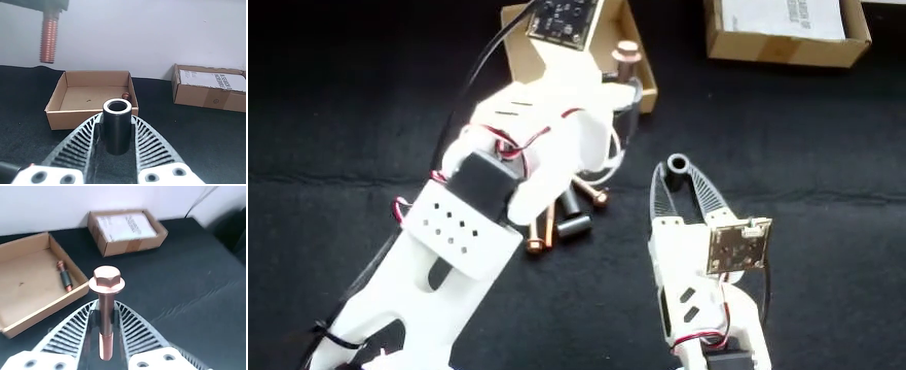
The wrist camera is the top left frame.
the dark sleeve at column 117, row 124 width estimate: 2 cm.
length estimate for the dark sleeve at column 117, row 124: 4 cm.
